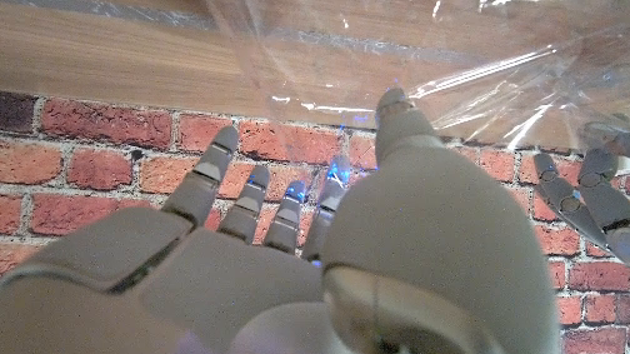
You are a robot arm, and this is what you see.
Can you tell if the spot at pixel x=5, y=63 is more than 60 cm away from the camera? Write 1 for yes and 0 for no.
0

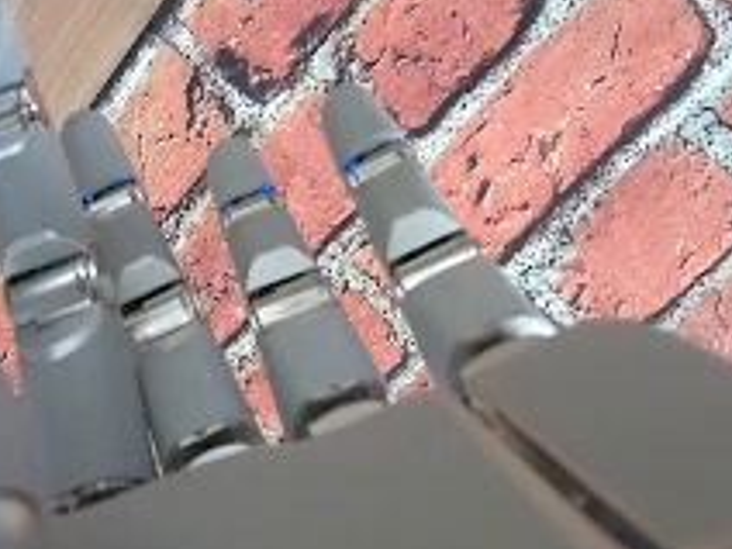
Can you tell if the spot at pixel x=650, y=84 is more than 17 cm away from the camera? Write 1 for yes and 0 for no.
1

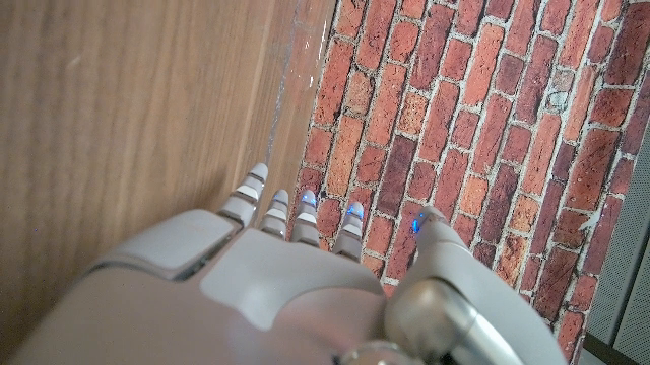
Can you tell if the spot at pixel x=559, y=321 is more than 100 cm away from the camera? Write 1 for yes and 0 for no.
0

